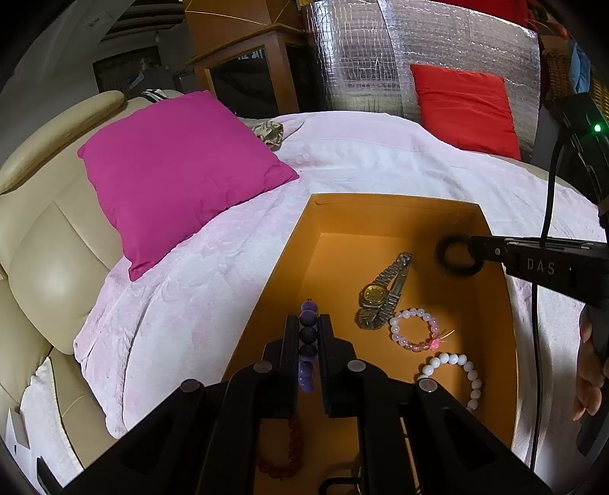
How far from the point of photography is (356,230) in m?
0.288

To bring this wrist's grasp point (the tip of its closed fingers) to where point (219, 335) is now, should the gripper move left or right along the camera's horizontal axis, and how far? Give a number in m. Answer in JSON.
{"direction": "left", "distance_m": 0.092}

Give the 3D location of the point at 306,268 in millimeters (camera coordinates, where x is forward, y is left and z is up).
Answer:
(269, -3, -8)

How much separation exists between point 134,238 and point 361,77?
0.991 metres

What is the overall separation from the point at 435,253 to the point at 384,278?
0.242 feet

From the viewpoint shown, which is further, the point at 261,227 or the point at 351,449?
the point at 261,227

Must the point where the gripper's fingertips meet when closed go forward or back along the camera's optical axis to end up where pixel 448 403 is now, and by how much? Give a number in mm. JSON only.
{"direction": "back", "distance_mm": 78}

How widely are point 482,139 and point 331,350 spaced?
85.8cm

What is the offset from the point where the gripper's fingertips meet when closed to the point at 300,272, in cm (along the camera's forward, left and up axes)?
(12.0, 0.4, 2.3)

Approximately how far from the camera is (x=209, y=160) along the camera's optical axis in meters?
0.389

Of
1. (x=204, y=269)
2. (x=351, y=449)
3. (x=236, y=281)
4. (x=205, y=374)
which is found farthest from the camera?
(x=204, y=269)

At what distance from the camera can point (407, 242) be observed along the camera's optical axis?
265 mm

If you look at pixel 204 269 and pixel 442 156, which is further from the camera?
pixel 442 156

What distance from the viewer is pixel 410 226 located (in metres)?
0.257

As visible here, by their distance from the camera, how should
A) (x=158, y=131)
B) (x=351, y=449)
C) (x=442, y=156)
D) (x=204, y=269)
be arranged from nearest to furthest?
(x=351, y=449) → (x=204, y=269) → (x=158, y=131) → (x=442, y=156)

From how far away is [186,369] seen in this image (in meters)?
0.212

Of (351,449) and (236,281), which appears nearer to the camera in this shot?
(351,449)

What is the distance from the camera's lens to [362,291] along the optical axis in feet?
0.766

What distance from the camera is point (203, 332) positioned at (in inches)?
9.47

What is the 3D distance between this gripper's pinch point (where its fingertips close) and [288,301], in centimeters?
10.0

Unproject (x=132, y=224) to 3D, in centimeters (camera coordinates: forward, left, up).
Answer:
(32.1, 29.6, 6.5)

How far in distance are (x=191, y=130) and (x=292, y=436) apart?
0.523 m

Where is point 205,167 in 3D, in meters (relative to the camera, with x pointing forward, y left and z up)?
(0.383, 0.184, 0.174)

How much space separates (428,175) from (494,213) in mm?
160

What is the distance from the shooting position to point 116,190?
1.015ft

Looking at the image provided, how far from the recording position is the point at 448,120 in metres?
0.570

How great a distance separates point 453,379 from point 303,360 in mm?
137
